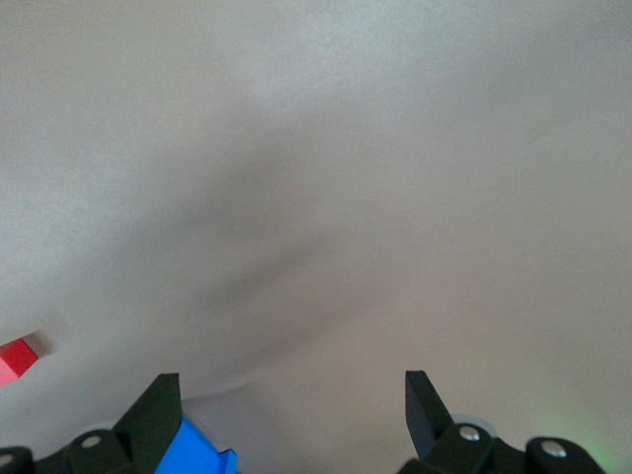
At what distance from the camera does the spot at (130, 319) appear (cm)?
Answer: 46.4 cm.
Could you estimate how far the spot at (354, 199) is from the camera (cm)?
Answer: 42.1 cm.
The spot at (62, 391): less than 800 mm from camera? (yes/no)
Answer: Yes.
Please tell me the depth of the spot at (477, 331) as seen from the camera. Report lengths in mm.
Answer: 493 mm.
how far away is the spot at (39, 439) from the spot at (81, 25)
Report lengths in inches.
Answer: 21.2 in.
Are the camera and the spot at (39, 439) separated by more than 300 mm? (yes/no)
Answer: Yes.
